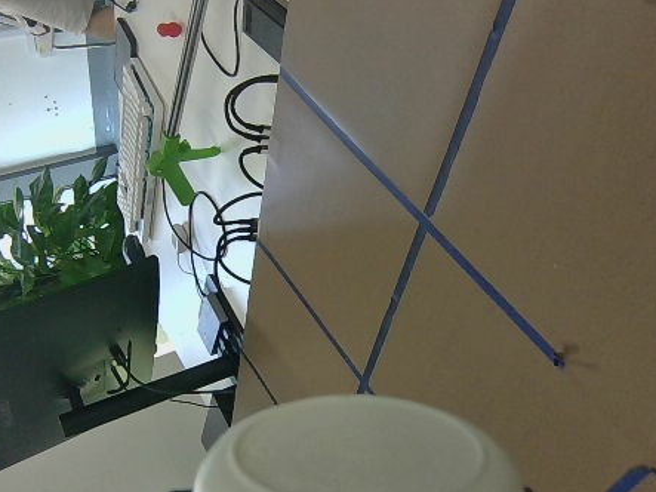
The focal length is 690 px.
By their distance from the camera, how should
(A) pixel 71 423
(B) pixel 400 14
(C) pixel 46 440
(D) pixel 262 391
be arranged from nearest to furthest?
1. (B) pixel 400 14
2. (D) pixel 262 391
3. (A) pixel 71 423
4. (C) pixel 46 440

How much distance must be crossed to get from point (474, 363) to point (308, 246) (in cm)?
25.0

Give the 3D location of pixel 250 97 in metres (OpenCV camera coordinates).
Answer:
(-0.096, -0.185, 0.862)

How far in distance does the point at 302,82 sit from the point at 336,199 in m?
0.117

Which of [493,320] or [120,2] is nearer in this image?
[493,320]

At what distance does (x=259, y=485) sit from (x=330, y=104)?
55.3 cm

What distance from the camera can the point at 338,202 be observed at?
67.8 cm

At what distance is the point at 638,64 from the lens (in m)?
0.381

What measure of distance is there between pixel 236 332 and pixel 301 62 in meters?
0.659

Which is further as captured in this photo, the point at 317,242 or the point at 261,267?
the point at 261,267

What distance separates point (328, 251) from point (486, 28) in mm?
318

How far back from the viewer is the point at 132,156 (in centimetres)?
133.7

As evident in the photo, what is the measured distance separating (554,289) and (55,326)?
2.520 ft

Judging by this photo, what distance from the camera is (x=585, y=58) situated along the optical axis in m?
0.407

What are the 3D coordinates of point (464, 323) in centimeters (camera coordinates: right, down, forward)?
(11.1, 6.4, 56.9)

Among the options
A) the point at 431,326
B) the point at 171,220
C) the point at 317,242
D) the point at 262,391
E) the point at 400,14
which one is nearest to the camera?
the point at 400,14

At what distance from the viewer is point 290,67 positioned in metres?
0.679

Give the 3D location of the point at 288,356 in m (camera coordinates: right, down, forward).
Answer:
(-0.052, 0.144, 0.891)

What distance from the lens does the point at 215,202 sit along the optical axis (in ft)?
3.754

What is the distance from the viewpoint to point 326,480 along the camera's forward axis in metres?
0.115

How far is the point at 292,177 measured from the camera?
0.741m

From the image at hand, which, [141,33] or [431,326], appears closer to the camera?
[431,326]

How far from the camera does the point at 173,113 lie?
0.940 meters
